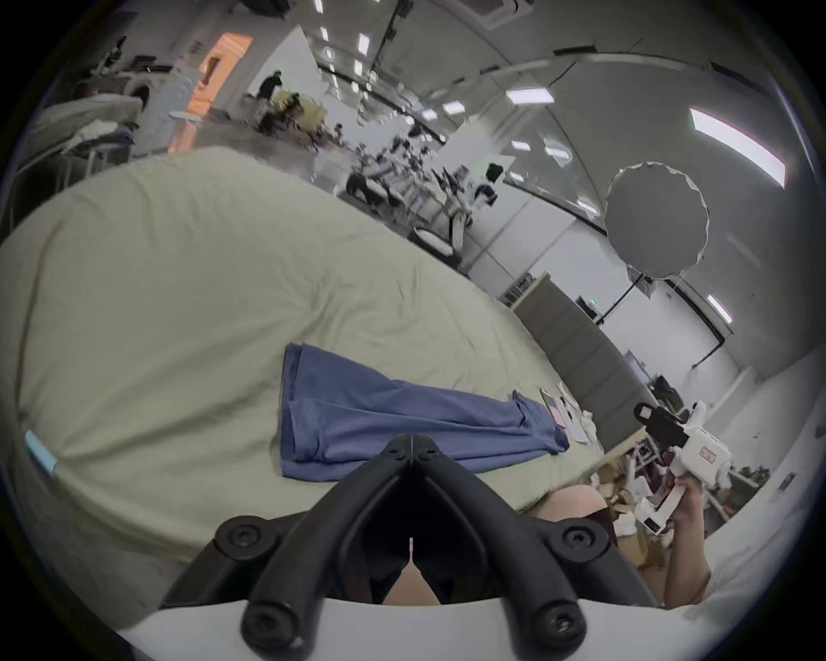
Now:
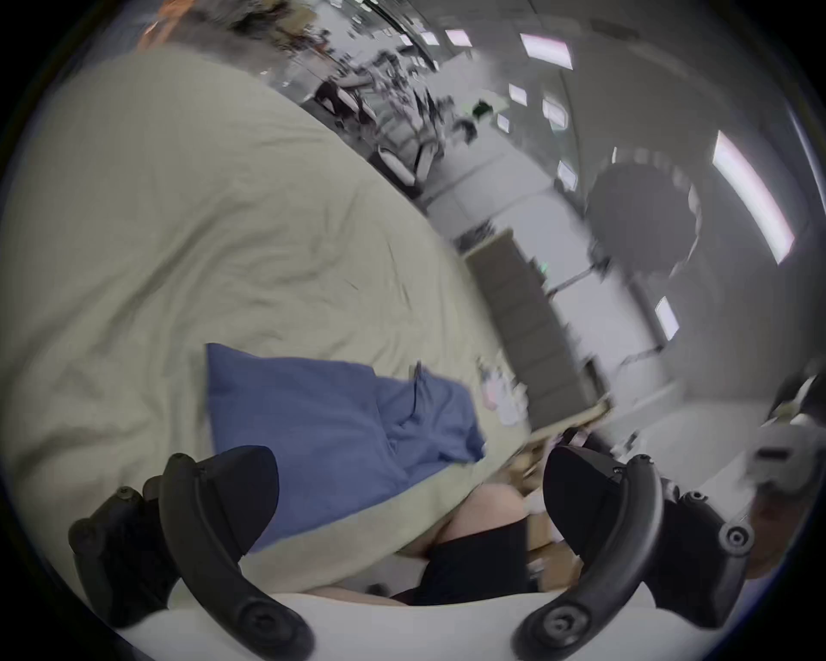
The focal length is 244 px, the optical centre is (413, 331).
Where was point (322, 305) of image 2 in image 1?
[415, 348]
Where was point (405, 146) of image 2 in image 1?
[435, 221]
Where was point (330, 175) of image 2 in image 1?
[392, 260]
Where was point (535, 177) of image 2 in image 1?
[559, 217]
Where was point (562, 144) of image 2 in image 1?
[574, 178]
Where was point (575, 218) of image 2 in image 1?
[607, 245]
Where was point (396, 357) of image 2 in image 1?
[471, 384]
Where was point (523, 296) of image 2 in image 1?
[573, 328]
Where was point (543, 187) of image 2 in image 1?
[569, 224]
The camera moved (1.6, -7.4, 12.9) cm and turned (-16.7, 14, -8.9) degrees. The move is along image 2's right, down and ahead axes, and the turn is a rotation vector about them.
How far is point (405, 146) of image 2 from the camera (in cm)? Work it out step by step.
In image 1: (435, 221)
Lens distortion: too large to triangulate
Depth ≈ 406.2 cm
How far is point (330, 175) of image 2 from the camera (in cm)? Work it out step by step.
In image 1: (392, 260)
Lens distortion: too large to triangulate
Depth ≈ 48.9 cm
